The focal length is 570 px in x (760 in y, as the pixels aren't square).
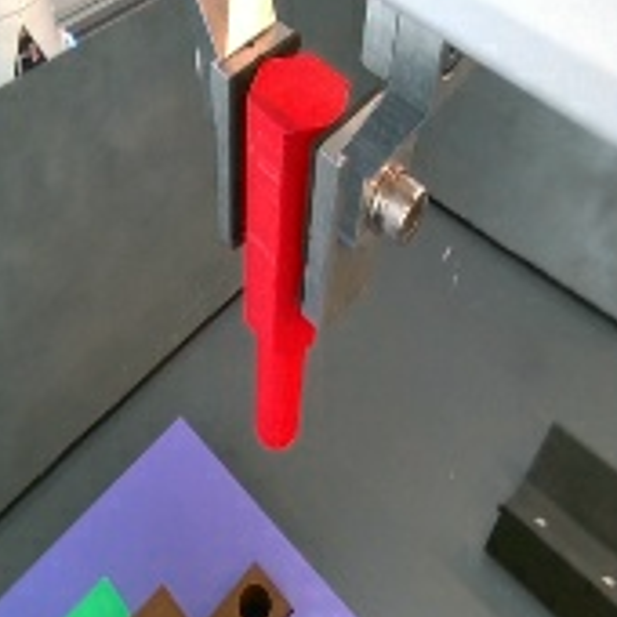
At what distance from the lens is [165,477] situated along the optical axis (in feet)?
1.213

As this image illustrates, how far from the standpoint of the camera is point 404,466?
0.452 meters

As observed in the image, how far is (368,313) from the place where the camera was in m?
0.540

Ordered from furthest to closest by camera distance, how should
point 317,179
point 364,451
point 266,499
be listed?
point 364,451 → point 266,499 → point 317,179

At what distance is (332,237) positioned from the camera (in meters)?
0.126

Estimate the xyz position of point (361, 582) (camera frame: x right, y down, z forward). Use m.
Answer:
(0.037, 0.145, 0.397)

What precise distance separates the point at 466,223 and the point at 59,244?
403mm

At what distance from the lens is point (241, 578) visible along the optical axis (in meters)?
0.325

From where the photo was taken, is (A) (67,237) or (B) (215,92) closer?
(B) (215,92)

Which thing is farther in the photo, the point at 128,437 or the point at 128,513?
the point at 128,437

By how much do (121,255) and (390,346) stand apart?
0.242m

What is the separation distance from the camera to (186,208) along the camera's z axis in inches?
19.97

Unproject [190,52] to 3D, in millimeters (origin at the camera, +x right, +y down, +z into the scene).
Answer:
(-107, -173, 519)

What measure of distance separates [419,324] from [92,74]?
1.074 ft

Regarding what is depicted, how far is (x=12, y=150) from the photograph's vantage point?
0.421 m

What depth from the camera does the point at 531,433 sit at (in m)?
0.476

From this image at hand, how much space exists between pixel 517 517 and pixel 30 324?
36.6 cm

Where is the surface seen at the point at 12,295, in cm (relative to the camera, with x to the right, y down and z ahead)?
(-22.5, -0.8, 41.4)

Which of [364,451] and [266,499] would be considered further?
[364,451]

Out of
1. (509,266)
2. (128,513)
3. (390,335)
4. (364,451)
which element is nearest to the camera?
(128,513)

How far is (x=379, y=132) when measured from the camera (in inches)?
4.47

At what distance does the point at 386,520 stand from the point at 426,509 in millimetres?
32

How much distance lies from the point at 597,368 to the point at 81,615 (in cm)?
45.0
